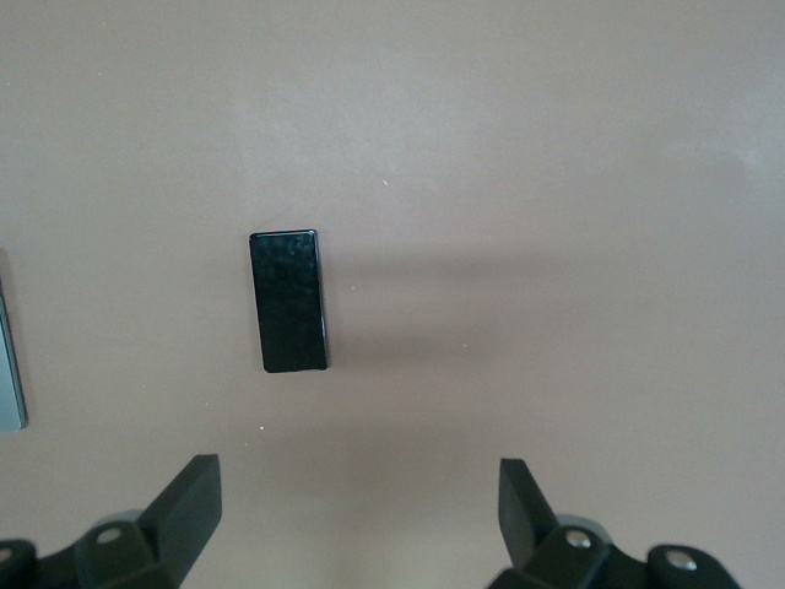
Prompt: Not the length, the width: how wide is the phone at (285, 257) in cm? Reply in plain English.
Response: Approximately 7.3 cm.

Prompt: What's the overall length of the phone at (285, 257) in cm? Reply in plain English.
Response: 15.7 cm or so.

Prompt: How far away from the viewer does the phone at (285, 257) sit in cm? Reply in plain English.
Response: Somewhere near 51.5 cm.

